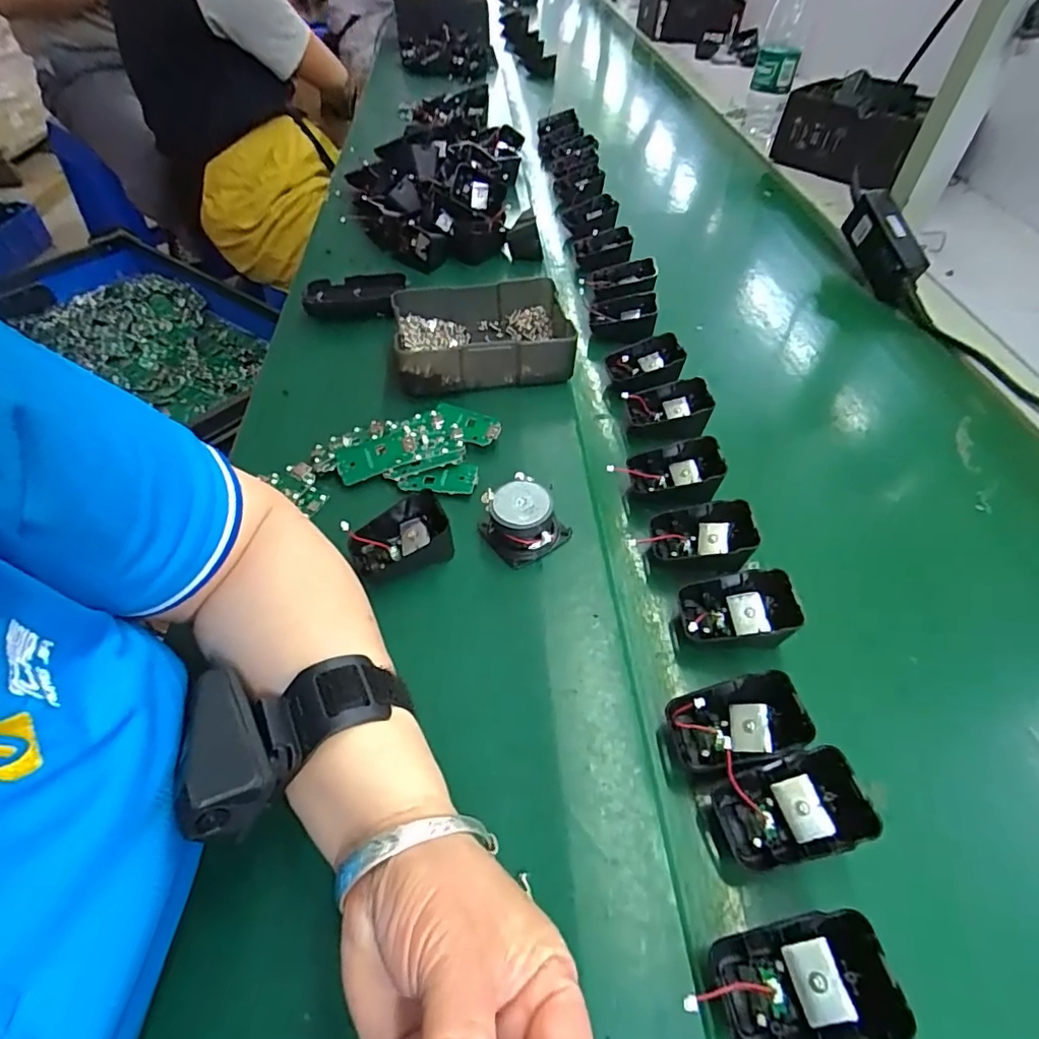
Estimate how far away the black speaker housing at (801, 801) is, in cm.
28.7
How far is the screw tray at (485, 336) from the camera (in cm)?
54.0
